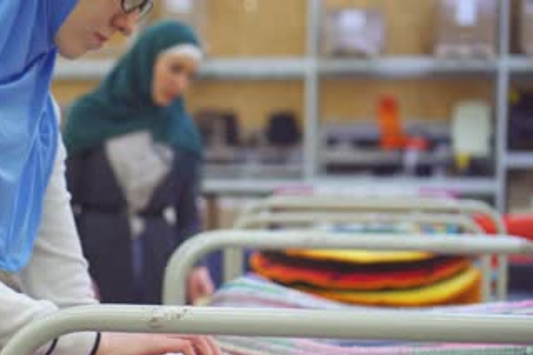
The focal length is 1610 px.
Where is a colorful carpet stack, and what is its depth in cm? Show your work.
Position in the image: (373, 275)
Edge pixels: (250, 264), (480, 284)
Span in pixels = √((480 - 250)² + (284 - 264)²) = 231 px
Physical span ≈ 63.5 cm
Depth = focal length · physical span / span in pixels = 1610 · 63.5 / 231 = 442.6 cm
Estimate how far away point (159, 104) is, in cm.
575.1
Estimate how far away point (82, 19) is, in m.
3.360
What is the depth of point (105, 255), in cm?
579.4
